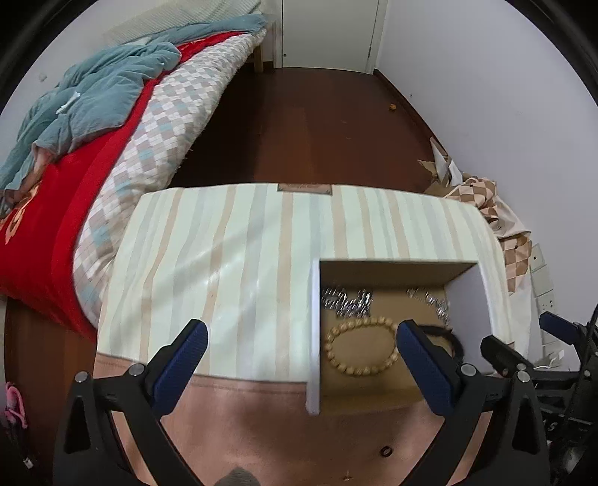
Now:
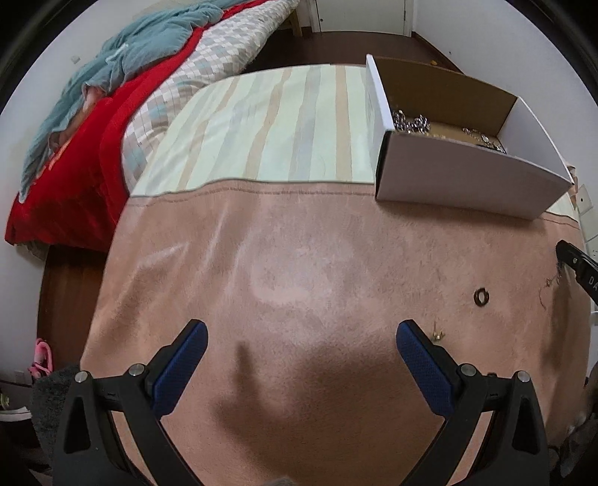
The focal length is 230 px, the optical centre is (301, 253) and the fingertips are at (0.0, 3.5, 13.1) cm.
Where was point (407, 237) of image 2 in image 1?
[331, 424]
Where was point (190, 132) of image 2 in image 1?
[137, 283]
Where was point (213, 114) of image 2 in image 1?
[157, 263]
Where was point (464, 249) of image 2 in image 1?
[376, 424]
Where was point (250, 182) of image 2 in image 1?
[204, 377]
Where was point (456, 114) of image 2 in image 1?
[401, 280]
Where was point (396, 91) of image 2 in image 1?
[339, 275]
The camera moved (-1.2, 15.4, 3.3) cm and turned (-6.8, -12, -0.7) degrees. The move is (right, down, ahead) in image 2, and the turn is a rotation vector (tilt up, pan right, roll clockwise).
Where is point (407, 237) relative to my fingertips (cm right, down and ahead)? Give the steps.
In image 1: (331, 424)
Lens distortion: too large to triangulate
Estimated depth ≈ 14.9 cm
Right of the camera ≈ 7.5 cm
Down from the camera ≈ -1.2 cm
Offset = (right, down, depth) - fingertips = (7.5, -1.2, 14.9) - (0.0, 3.5, 13.1) = (7.5, -4.7, 1.8) cm
If I closed now, would that point be between the fingertips? no
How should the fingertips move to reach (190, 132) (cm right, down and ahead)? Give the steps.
In image 1: (137, 283)
Lens distortion: too large to triangulate
Estimated depth ≈ 22.7 cm
Right of the camera ≈ -13.5 cm
Down from the camera ≈ -14.8 cm
Offset = (right, down, depth) - fingertips = (-13.5, -14.8, 22.7) - (0.0, 3.5, 13.1) = (-13.5, -18.3, 9.6) cm
If I closed now, would that point be between the fingertips? no
